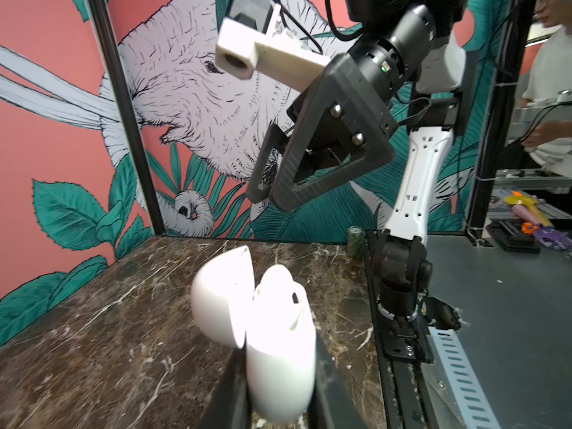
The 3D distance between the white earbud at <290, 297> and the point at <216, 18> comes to 77.9 cm.
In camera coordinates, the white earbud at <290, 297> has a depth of 8.7 cm.
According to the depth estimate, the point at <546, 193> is 93.8 cm from the camera.
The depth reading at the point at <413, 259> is 38.2 cm.
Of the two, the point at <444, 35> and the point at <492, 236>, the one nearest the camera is the point at <444, 35>.
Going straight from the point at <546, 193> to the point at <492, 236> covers 52.6 cm.
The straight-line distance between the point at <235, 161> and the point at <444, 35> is 62.5 cm.
